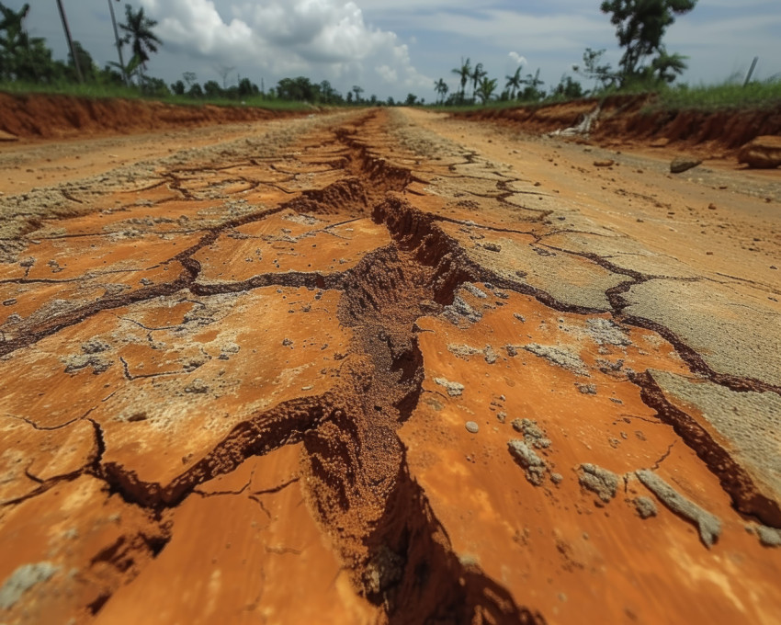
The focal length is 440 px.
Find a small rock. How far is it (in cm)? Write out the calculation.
Pixel: (683, 506)
Edge pixels: (637, 471), (718, 536)
Apparent size = √((718 − 637)² + (536 − 471)²) = 104 px
Actual size ≈ 15.0 cm
Depth = focal length × actual size / apparent size = 440 × 15.0 / 104 = 63.5 cm
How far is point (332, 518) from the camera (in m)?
0.673
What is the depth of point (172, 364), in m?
0.890
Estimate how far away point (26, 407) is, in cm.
78.7
